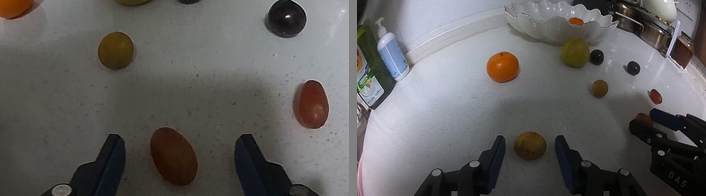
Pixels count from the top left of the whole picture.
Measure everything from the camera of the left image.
Of the oval red-brown tomato-like fruit at (172, 162) and the small olive-yellow fruit at (115, 50), nearest the camera position is the oval red-brown tomato-like fruit.
In reality, the oval red-brown tomato-like fruit at (172, 162) is 0.8 inches wide.
The small olive-yellow fruit at (115, 50) measures 0.9 inches across.
